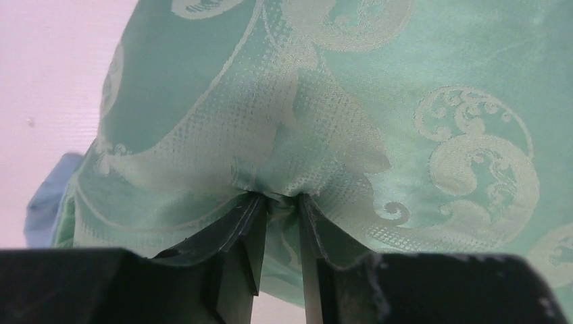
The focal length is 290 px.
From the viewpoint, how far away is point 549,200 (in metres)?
0.146

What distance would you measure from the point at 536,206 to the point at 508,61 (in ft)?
0.243

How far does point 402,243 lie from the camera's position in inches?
5.63

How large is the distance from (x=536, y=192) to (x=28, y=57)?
0.336 meters

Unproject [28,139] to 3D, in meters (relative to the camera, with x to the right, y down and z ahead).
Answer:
(-0.197, -0.020, 0.217)

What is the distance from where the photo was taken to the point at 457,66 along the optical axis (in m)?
0.140

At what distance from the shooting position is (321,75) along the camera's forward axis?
13.7 cm

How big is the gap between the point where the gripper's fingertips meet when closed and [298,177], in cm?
1.9

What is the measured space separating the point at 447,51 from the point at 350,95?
0.171 feet

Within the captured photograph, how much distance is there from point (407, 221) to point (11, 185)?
0.903 ft

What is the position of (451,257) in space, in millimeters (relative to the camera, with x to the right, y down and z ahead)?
(18, 11, 33)

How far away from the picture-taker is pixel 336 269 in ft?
0.132

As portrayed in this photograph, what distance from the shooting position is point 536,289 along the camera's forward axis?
0.031 m

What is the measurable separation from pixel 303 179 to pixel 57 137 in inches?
8.07

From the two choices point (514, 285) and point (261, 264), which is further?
point (261, 264)

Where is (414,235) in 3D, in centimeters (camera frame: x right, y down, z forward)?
(6.1, 3.4, 14.4)

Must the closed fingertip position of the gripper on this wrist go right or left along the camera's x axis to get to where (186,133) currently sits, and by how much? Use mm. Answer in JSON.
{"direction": "left", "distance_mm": 43}

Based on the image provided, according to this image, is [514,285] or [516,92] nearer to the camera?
[514,285]

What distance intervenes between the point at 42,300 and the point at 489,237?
0.572ft

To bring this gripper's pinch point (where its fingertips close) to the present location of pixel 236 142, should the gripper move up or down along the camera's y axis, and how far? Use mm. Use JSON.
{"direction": "up", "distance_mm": 27}

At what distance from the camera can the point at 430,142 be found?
14.0 centimetres

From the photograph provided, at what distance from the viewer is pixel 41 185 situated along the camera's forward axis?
0.725 feet

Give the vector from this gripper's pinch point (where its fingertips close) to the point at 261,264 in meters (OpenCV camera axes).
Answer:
(-0.008, 0.027, -0.021)

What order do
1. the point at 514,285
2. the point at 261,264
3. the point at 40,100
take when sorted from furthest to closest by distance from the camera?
the point at 40,100 > the point at 261,264 > the point at 514,285

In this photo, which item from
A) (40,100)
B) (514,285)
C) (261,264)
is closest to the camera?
(514,285)

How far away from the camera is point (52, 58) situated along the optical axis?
21.7 centimetres
